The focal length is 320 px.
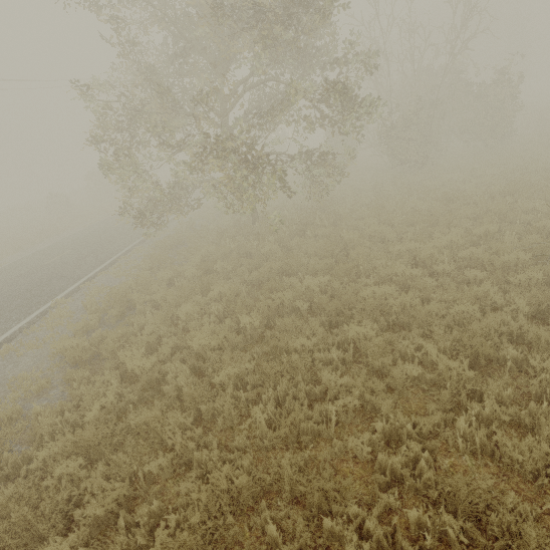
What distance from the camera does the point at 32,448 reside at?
17.4 feet

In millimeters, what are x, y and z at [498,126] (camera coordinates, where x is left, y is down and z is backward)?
(-14104, -9304, -19626)

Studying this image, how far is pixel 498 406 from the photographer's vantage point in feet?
13.3

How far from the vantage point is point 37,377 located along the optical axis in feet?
23.9

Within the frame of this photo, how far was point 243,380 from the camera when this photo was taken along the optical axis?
5.84m

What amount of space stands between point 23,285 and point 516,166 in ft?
74.1

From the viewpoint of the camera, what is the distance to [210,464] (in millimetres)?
4228

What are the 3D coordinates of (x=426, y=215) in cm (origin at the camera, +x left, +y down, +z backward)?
(-585, -229, -1212)

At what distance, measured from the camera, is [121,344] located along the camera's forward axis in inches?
316

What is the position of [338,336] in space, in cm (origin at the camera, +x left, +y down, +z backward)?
(-126, 121, -620)

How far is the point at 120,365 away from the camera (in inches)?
267

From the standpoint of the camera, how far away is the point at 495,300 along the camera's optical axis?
6.16 metres

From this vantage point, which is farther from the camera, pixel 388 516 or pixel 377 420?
pixel 377 420

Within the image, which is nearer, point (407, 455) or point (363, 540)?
point (363, 540)

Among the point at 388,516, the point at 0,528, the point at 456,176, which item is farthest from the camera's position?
the point at 456,176

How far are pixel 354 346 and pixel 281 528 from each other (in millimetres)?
3377

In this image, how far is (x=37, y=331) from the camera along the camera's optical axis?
9.49m

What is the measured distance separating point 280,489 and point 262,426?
854 mm

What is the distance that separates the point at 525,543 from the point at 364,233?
357 inches

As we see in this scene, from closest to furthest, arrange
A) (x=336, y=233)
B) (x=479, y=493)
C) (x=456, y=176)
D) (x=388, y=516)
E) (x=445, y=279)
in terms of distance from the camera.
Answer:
(x=479, y=493) → (x=388, y=516) → (x=445, y=279) → (x=336, y=233) → (x=456, y=176)

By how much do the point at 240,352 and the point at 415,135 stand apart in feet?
55.2

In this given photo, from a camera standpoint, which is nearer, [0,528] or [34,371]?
[0,528]
